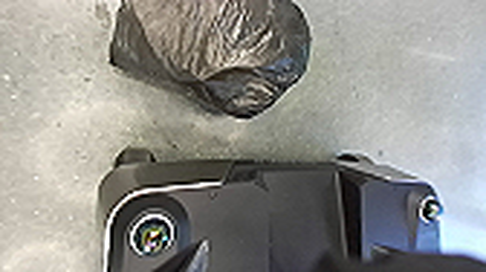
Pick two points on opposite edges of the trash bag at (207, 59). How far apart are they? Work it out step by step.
True size ≈ 34.6 cm
Edges: (111, 59), (305, 59)
Size in pixels = 305 − 111 = 194 px
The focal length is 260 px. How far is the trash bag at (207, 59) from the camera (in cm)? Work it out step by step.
Distance = focal length × true size / size in pixels = 260 × 34.6 / 194 = 46.4 cm
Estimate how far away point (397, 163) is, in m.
0.955
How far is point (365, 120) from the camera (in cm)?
87.5
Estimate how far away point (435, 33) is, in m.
0.987
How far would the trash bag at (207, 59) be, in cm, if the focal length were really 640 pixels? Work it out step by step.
Distance = focal length × true size / size in pixels = 640 × 34.6 / 194 = 114.1 cm
